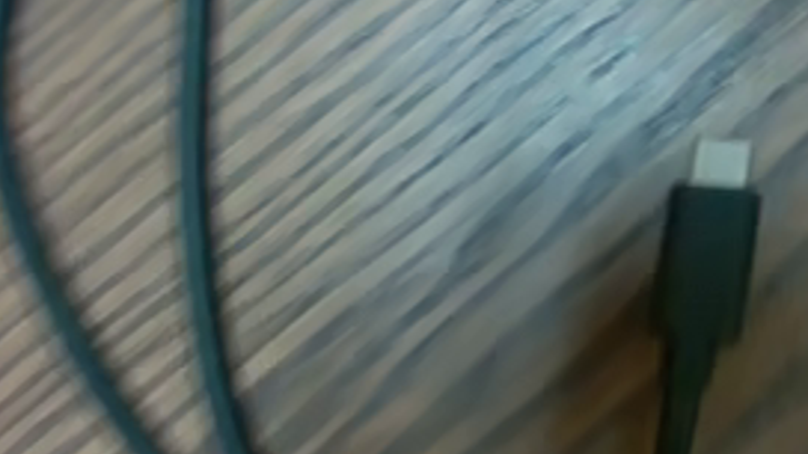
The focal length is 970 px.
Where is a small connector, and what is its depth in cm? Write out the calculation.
Pixel: (705, 271)
Opposite edges: (693, 346), (725, 144)
Span in the image = √((725 - 693)² + (346 - 144)²) = 205 px
Physical span ≈ 2.8 cm
Depth = focal length × physical span / span in the image = 970 × 2.8 / 205 = 13.2 cm
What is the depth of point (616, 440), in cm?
13.4
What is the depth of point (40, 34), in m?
0.144
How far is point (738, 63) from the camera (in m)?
0.132
